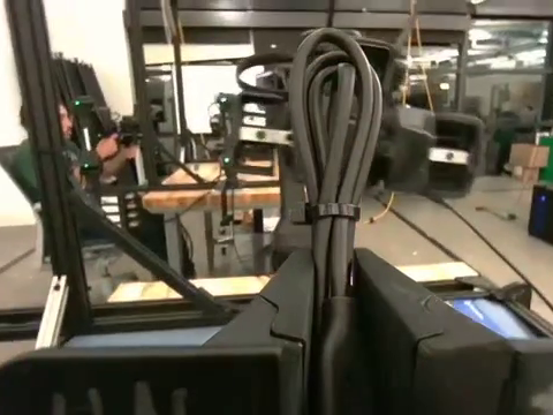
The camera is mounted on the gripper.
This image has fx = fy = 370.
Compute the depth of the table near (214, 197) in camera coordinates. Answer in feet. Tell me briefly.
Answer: The depth is 5.1 ft.
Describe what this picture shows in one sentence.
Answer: A black gripper holds a bundled black cable in front of other robotic equipment in a workshop, with a person seated in the background on the left.
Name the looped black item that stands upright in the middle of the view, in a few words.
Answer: a bundled black cable
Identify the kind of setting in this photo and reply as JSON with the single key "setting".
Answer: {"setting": "robotics lab or workshop"}
